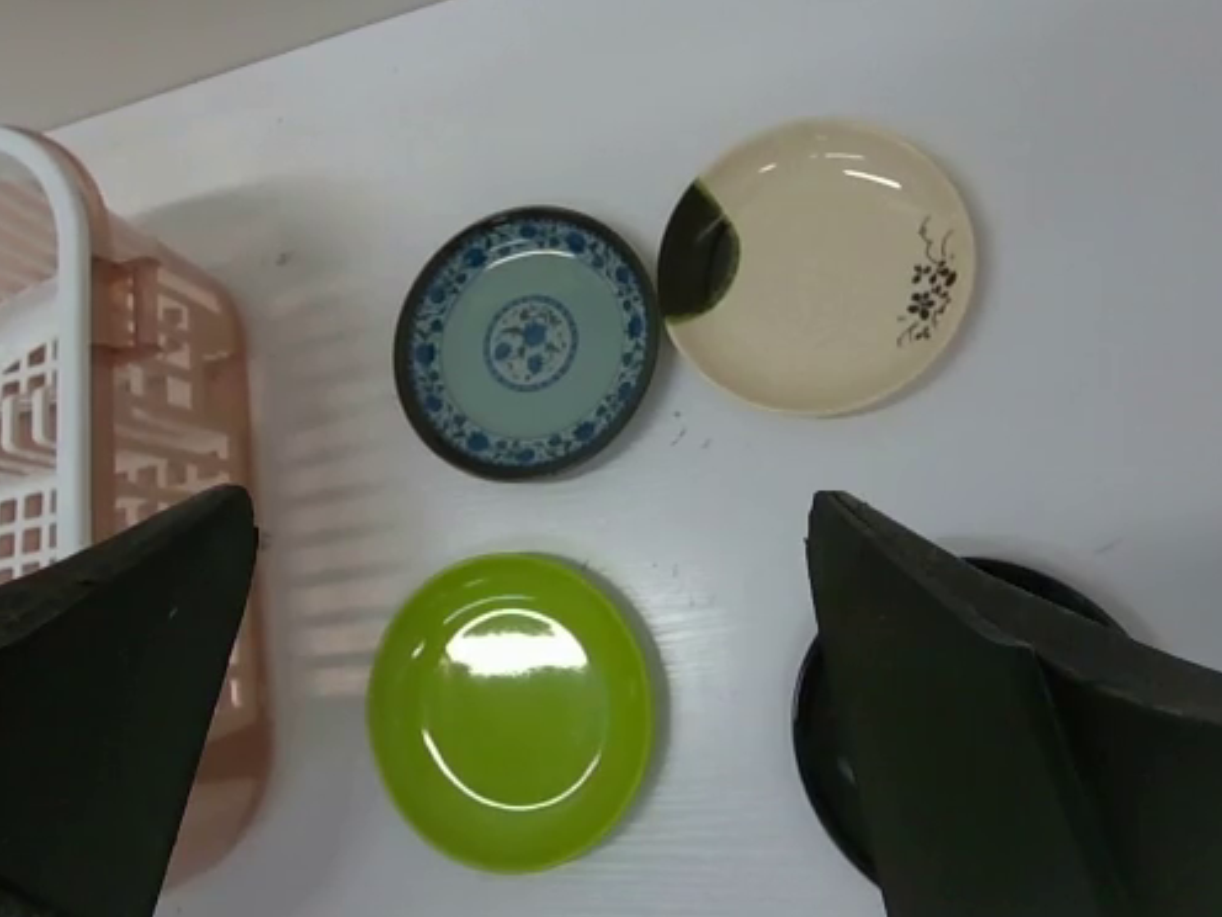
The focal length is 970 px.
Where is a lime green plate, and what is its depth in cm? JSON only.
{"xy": [513, 708], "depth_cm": 48.0}
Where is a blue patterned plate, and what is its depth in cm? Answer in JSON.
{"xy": [528, 343], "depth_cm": 52.4}
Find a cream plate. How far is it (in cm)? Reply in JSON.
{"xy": [824, 269], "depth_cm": 48.2}
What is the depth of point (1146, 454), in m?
0.419
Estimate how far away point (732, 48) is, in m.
0.524
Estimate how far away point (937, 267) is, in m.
0.461
